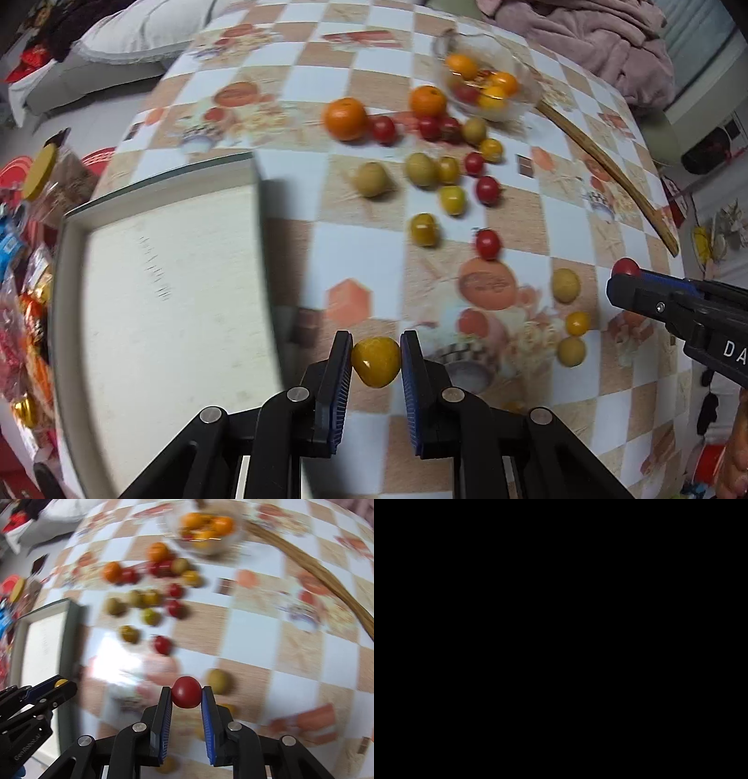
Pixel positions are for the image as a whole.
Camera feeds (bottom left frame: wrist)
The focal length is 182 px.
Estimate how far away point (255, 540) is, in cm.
23.5
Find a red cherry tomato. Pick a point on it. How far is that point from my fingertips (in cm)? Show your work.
Where the fingertips would meet: at (187, 697), depth ≈ 12.9 cm
Red cherry tomato: at (186, 692), depth ≈ 11.4 cm
Ahead = object depth − fingertip depth = 11.4 − 12.9 = -1.5 cm
Right of the fingertips ≈ 0.0 cm
Down from the fingertips ≈ -0.7 cm
Distance = √(ahead² + right² + down²) = √((-1.5)² + 0.0² + (-0.7)²) = 1.7 cm
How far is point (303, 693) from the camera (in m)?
0.175
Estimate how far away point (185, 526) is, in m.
0.243
